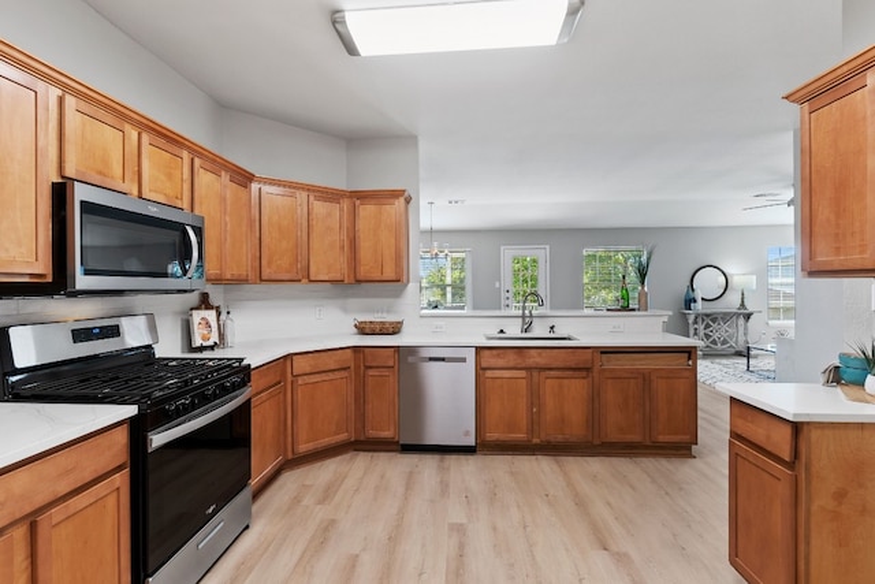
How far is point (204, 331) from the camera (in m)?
2.955
